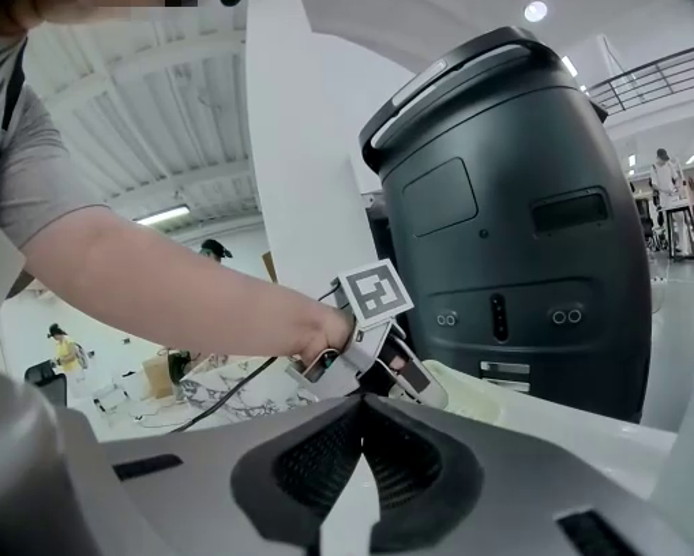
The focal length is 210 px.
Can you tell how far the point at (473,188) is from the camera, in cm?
30.9 cm
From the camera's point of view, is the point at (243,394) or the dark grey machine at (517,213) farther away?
The point at (243,394)
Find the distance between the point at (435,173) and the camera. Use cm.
36.4 cm
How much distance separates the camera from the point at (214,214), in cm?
335.3 cm
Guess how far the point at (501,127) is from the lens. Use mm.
245 mm
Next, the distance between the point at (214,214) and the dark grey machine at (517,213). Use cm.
420.5 cm
